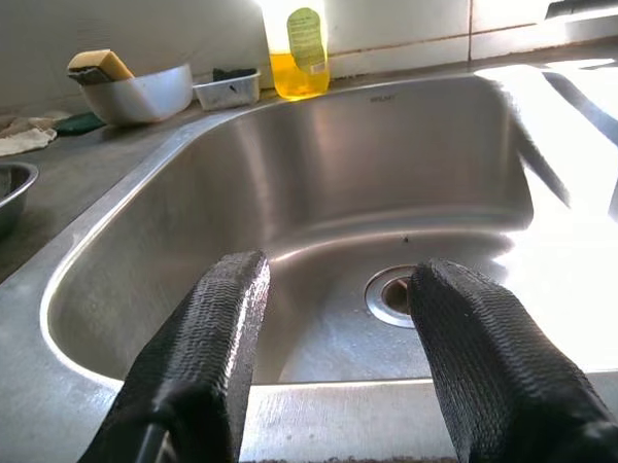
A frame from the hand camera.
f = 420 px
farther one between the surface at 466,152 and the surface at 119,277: surface at 466,152
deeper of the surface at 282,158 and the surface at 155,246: surface at 282,158
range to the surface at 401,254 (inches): 20.8
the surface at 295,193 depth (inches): 20.7
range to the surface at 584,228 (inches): 18.1
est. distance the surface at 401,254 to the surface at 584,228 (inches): 8.0
